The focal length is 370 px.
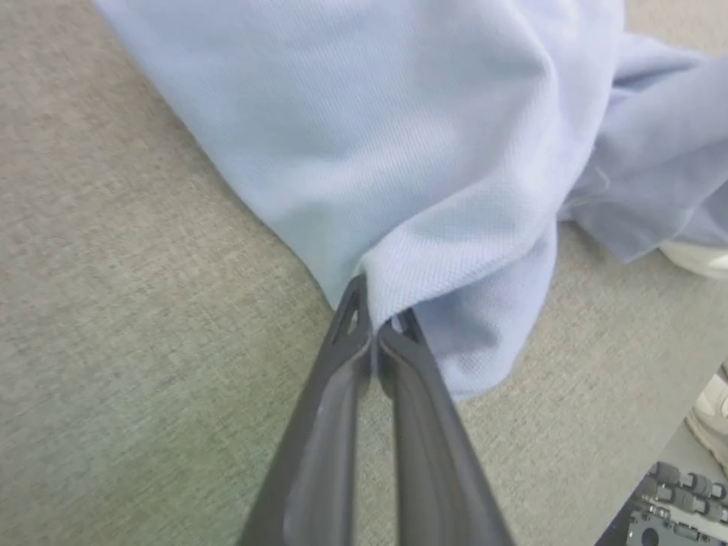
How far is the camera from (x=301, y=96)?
0.11m

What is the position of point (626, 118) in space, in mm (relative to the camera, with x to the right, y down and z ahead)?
(90, -53, 123)

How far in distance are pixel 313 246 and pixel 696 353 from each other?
0.691 feet

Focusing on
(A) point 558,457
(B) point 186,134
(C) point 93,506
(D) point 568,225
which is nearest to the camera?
(C) point 93,506

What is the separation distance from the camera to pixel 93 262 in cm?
11.2

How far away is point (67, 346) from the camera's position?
107 millimetres

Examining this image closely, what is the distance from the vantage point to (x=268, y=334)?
0.409 feet

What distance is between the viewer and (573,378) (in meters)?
0.16

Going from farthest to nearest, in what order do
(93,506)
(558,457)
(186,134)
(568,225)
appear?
(568,225) > (558,457) > (186,134) > (93,506)

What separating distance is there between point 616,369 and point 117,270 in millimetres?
209

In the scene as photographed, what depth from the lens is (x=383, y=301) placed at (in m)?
0.09

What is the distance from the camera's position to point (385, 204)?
117 mm

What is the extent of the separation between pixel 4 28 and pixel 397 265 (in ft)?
0.53

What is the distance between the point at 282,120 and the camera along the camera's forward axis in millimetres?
117

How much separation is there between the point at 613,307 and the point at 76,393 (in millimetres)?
215

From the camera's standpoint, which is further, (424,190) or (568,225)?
(568,225)

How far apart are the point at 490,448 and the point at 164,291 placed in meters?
0.13

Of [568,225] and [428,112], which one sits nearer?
[428,112]

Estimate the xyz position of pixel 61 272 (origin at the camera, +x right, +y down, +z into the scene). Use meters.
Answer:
(-0.092, 0.000, 0.109)

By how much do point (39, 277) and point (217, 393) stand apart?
6.4 cm

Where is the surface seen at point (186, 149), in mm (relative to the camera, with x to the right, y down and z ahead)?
(-62, -44, 128)

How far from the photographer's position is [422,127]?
0.12m

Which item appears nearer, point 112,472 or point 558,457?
point 112,472
